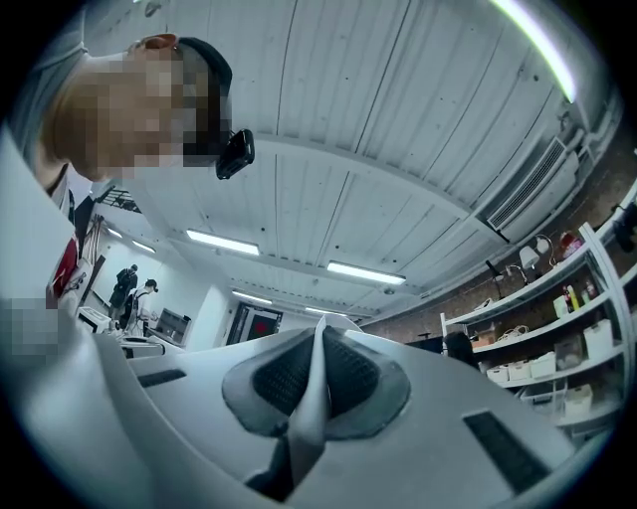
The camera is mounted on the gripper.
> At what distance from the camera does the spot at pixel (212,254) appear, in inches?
approx. 123.2 inches
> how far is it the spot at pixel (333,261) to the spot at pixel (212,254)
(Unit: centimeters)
approx. 294.7 centimeters
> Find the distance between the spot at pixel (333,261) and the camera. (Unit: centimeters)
approx. 200.4 centimeters
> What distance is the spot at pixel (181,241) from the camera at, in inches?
approx. 99.7 inches
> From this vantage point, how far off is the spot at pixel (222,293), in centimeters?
approx. 401.3 centimeters
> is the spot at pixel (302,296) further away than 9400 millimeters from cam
no
